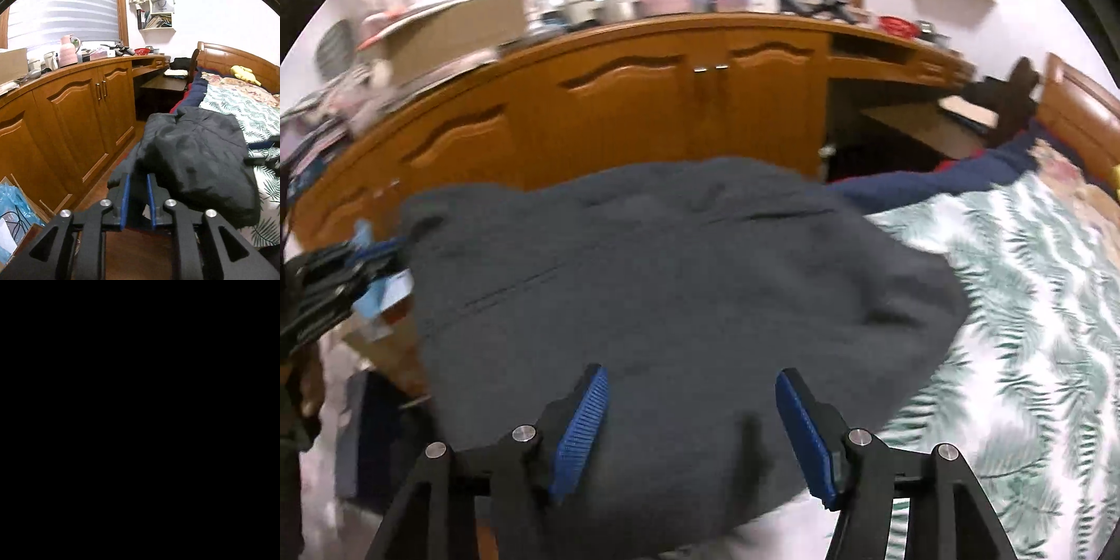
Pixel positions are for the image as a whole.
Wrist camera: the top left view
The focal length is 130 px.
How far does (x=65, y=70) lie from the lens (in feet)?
1.473

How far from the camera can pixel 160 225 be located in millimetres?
61

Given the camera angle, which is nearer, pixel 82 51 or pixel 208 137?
pixel 208 137

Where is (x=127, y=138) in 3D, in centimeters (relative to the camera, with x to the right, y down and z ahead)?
(-10.8, -1.4, 109.6)

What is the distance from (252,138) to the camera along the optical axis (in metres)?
0.363

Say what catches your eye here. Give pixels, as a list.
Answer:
- bed [269, 121]

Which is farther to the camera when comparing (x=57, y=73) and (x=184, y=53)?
(x=184, y=53)

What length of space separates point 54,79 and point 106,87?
0.353 meters

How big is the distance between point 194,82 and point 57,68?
1.090 metres

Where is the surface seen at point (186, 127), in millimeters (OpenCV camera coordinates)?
(88, -24, 243)

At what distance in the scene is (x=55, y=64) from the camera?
0.591m

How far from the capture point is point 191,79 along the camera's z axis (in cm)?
116.0

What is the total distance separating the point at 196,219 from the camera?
0.063 meters

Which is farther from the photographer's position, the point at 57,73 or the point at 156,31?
the point at 156,31

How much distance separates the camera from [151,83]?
4.261 ft

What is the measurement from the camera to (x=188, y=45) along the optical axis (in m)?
1.530

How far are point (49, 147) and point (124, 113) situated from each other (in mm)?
619

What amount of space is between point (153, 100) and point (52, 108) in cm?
113.9
